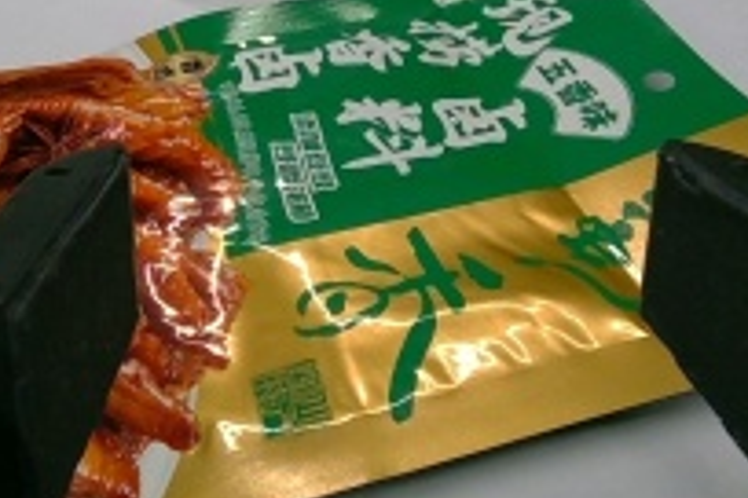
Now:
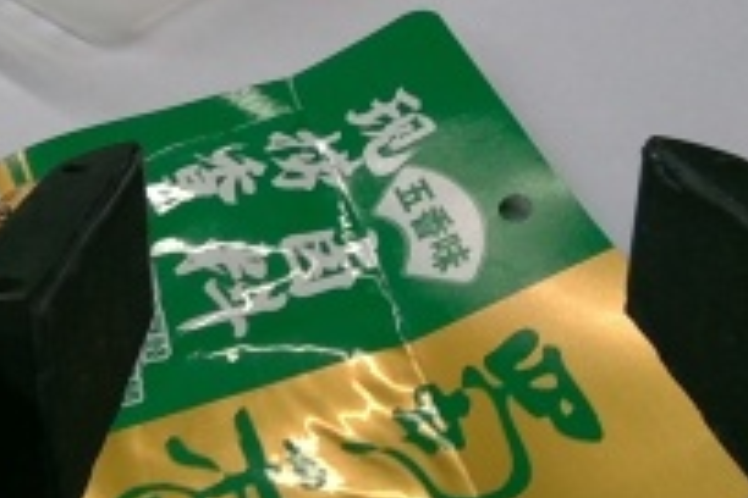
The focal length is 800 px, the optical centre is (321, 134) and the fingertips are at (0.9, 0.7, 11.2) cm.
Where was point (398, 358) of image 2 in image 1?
[557, 196]
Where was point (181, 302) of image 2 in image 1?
[343, 145]
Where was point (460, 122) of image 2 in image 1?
[597, 14]
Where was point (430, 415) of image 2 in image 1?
[594, 240]
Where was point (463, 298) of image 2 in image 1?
[615, 150]
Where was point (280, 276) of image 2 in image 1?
[435, 130]
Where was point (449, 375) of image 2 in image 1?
[609, 209]
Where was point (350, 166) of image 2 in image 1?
[490, 49]
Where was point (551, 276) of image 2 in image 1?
[699, 132]
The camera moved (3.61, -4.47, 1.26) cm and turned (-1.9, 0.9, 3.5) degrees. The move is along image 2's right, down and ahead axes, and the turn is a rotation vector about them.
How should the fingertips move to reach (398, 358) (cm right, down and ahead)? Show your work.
In image 1: (557, 196)
Lens distortion: small
With the camera's turn undone = (557, 196) rotated by (1.9, -0.9, -3.5) degrees = (546, 155)
Shift in y = 155 − 358 = -203 px
Pixels from centre = 155 − 134 = 21 px
Depth = (focal length × move down − pixels from centre × move ahead) / shift = (800 × (-4.47) − 21 × 1.26) / (-203) = (-3576 − 26.46) / (-203) = -3602.46 / (-203) = 17.7 cm
Right of the camera = (x − centre x) × depth / focal length = (398 − 321) × 17.7 / 800 = 1.7 cm
Down from the camera = (y − centre y) × depth / focal length = (358 − 134) × 17.7 / 800 = 5.0 cm
From the fingertips = (right, down, depth) − fingertips = (1.7, 5.0, 17.7) − (0.9, 0.7, 11.2) = (0.8, 4.3, 6.5) cm
Would the fingertips close on that exact spot? no
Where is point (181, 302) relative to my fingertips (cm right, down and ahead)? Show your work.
In image 1: (343, 145)
Lens distortion: small
With the camera's turn undone = (343, 145) rotated by (1.9, -0.9, -3.5) degrees = (330, 118)
Shift in y = 118 − 302 = -184 px
Pixels from centre = 118 − 134 = -16 px
Depth = (focal length × move down − pixels from centre × move ahead) / shift = (800 × (-4.47) − (-16) × 1.26) / (-184) = (-3576 − (-20.16)) / (-184) = -3555.84 / (-184) = 19.3 cm
Right of the camera = (x − centre x) × depth / focal length = (181 − 321) × 19.3 / 800 = -3.4 cm
Down from the camera = (y − centre y) × depth / focal length = (302 − 134) × 19.3 / 800 = 4.1 cm
From the fingertips = (right, down, depth) − fingertips = (-3.4, 4.1, 19.3) − (0.9, 0.7, 11.2) = (-4.3, 3.4, 8.1) cm
Would the fingertips close on that exact spot? no
